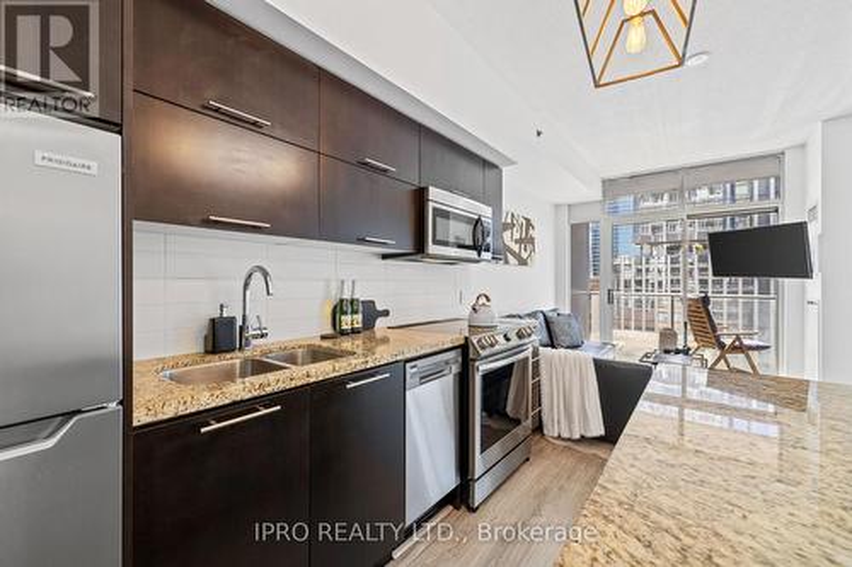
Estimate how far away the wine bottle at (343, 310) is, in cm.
226.4
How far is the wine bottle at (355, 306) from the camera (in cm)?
232.2
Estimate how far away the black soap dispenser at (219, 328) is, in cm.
167.4
